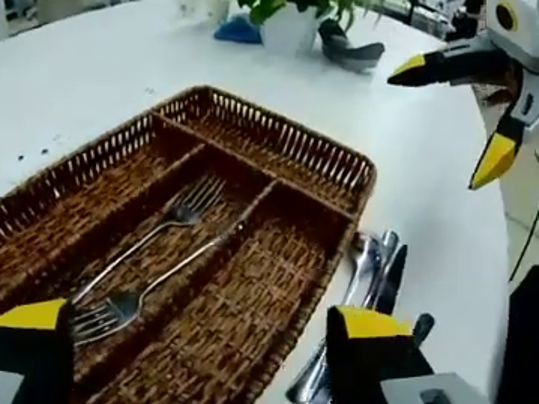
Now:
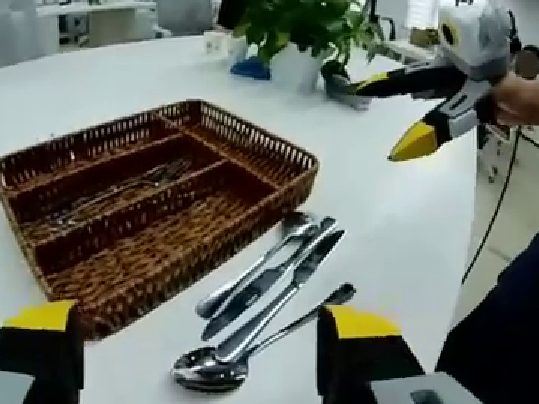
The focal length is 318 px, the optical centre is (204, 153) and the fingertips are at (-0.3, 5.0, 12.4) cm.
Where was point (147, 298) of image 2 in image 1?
out of view
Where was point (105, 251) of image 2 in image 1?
[153, 346]
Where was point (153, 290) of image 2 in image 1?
[237, 394]
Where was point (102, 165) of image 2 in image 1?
[110, 214]
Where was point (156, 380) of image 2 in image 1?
out of view
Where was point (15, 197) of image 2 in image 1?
out of view
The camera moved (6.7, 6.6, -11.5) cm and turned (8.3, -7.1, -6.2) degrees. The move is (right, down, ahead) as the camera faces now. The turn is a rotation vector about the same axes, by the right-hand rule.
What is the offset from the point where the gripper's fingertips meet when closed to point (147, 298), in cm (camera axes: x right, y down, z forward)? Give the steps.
In image 1: out of view, so can't triangulate
Depth by eye ≈ 23.4 cm
Right of the camera ≈ -4.5 cm
Down from the camera ≈ 11.6 cm
From the fingertips = (right, down, depth) - fingertips = (-4.5, 11.6, 23.4) - (-0.3, 5.0, 12.4) = (-4.2, 6.6, 11.0) cm
Between the fingers? no
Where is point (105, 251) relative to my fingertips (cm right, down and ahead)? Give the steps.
In image 1: (153, 346)
Lens distortion: too large to triangulate
Depth by eye ≈ 29.4 cm
Right of the camera ≈ -9.7 cm
Down from the camera ≈ 9.7 cm
From the fingertips = (right, down, depth) - fingertips = (-9.7, 9.7, 29.4) - (-0.3, 5.0, 12.4) = (-9.4, 4.7, 17.0) cm
Between the fingers? no
